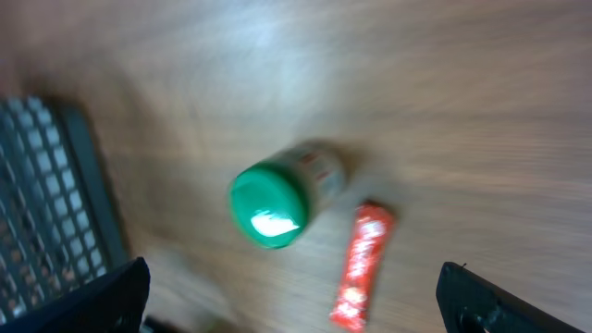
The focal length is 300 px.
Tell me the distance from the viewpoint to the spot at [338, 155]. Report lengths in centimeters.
around 27.4 cm
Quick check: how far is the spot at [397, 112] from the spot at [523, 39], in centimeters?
around 8.8 cm
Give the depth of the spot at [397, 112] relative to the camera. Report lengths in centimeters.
around 23.7 cm
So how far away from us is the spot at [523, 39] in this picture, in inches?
around 7.3 in
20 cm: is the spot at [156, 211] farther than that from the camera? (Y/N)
Y
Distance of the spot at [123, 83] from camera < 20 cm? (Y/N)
N
